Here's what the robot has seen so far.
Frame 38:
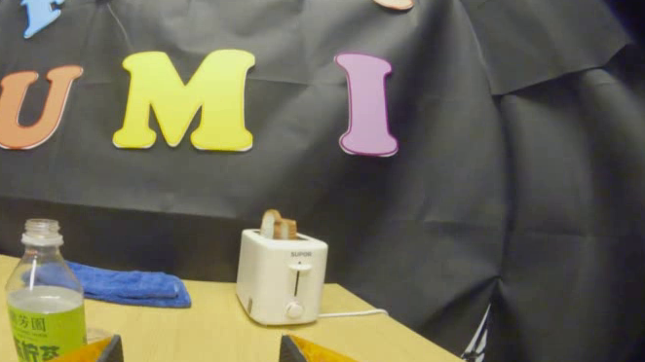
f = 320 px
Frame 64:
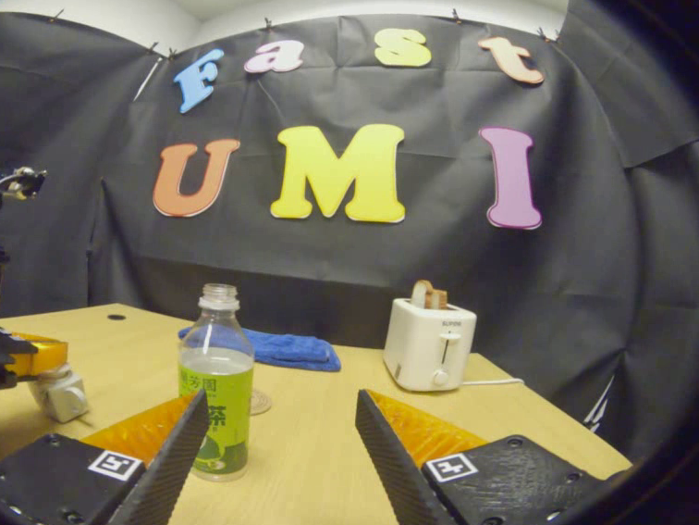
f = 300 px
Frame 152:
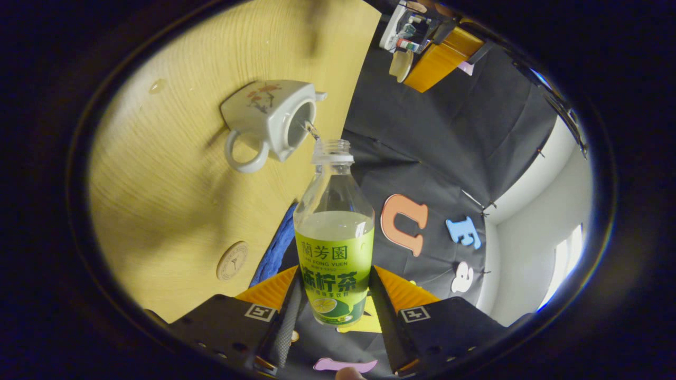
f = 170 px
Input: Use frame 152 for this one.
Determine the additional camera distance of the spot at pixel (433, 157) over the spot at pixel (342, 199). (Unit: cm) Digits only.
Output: 76.3
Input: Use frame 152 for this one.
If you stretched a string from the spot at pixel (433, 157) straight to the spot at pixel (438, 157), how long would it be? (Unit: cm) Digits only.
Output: 3.5
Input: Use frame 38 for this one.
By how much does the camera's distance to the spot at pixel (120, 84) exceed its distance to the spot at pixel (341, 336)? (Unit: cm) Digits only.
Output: 22.4
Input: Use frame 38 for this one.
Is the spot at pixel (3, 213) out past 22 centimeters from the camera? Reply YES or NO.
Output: YES
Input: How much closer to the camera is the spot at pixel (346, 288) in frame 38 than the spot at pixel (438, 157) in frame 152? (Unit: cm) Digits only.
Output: 12.1
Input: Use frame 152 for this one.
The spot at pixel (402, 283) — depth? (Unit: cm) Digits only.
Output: 9.7
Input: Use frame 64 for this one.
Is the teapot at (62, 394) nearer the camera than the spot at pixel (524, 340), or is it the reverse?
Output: teapot at (62, 394)
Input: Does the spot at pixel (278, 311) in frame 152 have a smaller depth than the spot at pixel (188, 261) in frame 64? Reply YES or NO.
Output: YES
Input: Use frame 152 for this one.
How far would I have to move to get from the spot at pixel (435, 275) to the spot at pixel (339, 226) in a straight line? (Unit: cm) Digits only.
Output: 93.8
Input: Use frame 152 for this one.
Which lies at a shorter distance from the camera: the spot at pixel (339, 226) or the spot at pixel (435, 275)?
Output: spot at pixel (339, 226)
